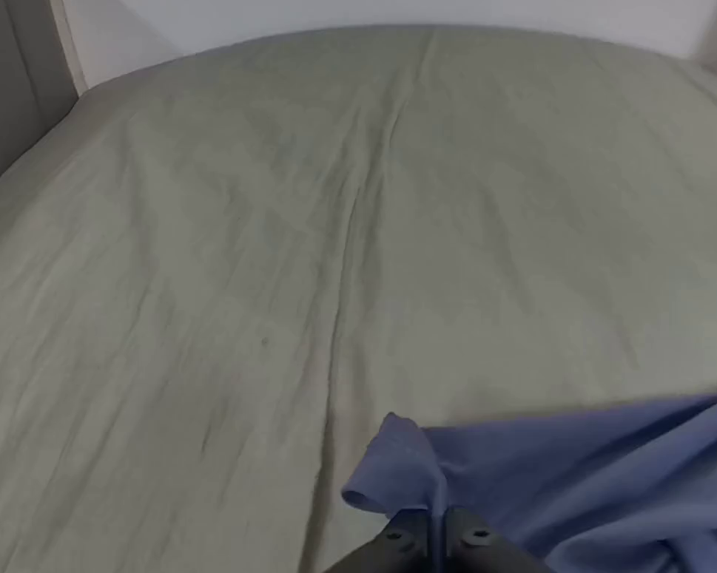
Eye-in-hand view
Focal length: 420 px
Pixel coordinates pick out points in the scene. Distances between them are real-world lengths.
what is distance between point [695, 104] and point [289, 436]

68.2 cm

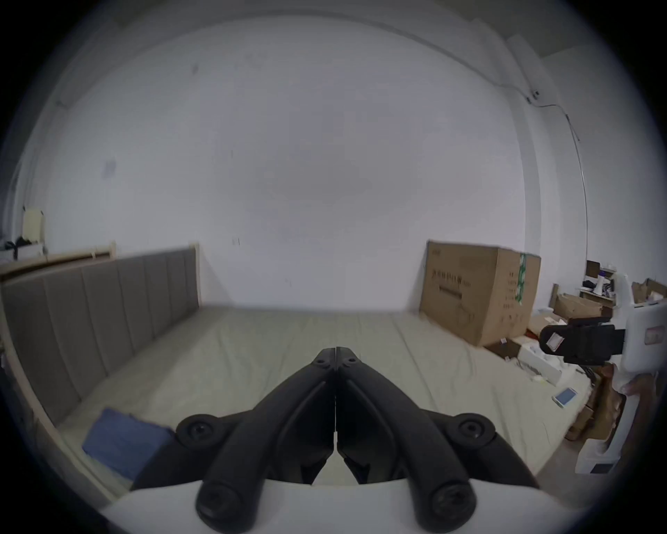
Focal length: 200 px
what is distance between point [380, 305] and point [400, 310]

15.9 cm

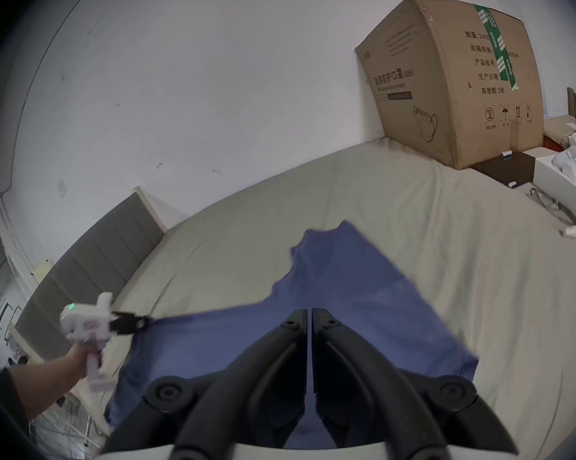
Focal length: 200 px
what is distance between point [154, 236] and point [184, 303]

95.2 cm

